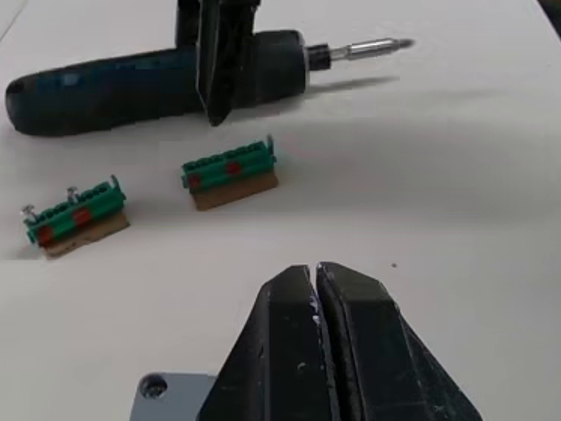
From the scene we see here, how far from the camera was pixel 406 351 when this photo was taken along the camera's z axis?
0.069 metres

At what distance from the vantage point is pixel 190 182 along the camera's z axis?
28.9 cm

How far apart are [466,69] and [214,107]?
0.532ft

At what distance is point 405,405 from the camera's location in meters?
0.062

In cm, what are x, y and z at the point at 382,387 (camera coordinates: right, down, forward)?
(1.1, 1.9, 6.4)

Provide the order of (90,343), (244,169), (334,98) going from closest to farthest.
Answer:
(90,343), (244,169), (334,98)

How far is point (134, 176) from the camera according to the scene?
1.036 ft

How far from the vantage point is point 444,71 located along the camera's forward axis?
1.200 feet

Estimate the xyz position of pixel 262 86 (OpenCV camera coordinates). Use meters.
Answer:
(-0.011, -0.071, 0.342)

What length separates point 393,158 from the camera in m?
0.312

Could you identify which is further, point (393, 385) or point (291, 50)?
point (291, 50)

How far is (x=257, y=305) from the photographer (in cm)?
7.9

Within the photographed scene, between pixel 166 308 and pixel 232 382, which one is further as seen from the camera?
pixel 166 308

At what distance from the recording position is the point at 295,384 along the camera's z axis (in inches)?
2.54

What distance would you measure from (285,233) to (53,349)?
0.114 m

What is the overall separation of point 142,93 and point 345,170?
12.4cm

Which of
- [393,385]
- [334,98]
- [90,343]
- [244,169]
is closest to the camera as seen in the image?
[393,385]

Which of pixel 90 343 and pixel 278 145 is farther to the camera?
pixel 278 145

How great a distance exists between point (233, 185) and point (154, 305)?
2.98 inches

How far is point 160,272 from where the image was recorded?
26.7 centimetres

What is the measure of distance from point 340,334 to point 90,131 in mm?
305

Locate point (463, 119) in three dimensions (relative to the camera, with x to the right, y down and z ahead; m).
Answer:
(0.101, -0.050, 0.332)

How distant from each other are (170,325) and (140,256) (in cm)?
4.4
